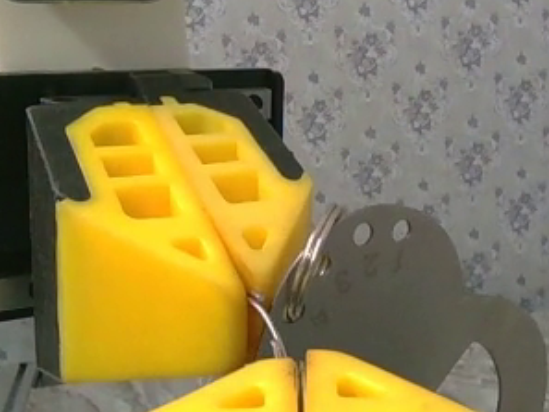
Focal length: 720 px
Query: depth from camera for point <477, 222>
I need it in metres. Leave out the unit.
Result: 0.823
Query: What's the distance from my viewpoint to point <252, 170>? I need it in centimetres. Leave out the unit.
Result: 14.7
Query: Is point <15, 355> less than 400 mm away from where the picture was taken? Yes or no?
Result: no
